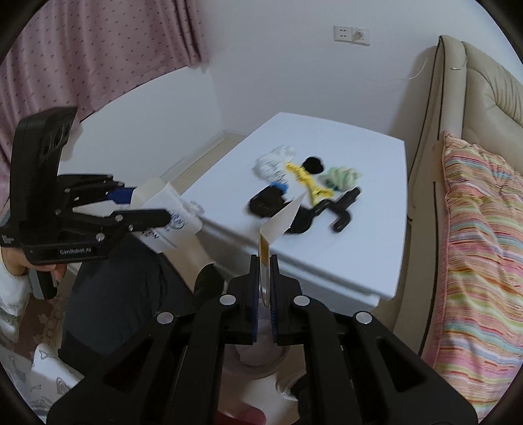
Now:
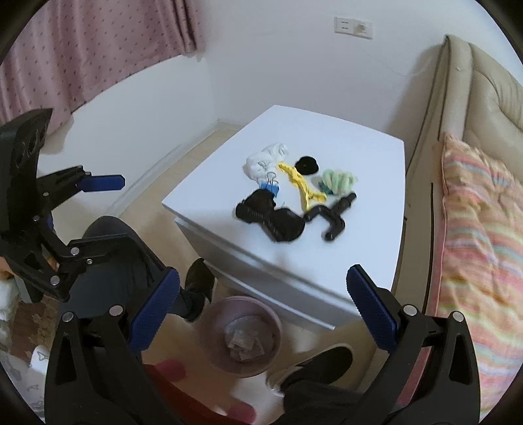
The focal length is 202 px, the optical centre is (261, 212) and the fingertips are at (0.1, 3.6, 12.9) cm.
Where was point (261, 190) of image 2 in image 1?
[271, 188]
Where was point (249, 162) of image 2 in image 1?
[259, 163]
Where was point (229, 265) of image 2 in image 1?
[241, 263]
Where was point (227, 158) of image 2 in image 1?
[237, 161]
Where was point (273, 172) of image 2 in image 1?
[282, 170]
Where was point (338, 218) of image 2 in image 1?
[345, 211]
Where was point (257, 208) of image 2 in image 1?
[268, 203]
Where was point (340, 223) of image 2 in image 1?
[346, 215]
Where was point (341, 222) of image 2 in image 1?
[347, 215]
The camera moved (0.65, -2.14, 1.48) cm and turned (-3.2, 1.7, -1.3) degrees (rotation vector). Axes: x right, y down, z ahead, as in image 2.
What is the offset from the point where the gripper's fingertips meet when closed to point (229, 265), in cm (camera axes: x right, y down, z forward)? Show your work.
Match in image 1: (241, 263)
Lens distortion: small
Corrected for the turn = (241, 263) rotated by (3.2, -1.7, 1.3) degrees = (234, 251)
Shift in y = 251 - 265 = -14 px
Pixels from centre = 251 - 212 = 39 px
Depth = (focal length * move down - pixels from centre * move ahead) / shift = (202 * (-2.14) - 39 * 1.48) / (-14) = (-432.28 - 57.72) / (-14) = -490 / (-14) = 35.0 cm
Right of the camera ≈ -5.7 cm
Down from the camera ≈ 9.6 cm
Offset = (right, down, depth) - fingertips = (-5.7, 9.6, 35.0) - (0.1, 3.6, 12.9) = (-5.8, 6.0, 22.1) cm
Between the fingers? no
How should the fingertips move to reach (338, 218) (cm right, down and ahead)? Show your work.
Match in image 1: (345, 211)
Lens distortion: too large to triangulate
Depth by eye ≈ 24.0 cm
Right of the camera ≈ 9.7 cm
Down from the camera ≈ 0.8 cm
Offset = (right, down, depth) - fingertips = (9.7, 0.8, 24.0) - (0.1, 3.6, 12.9) = (9.6, -2.8, 11.1) cm
Between the fingers? no
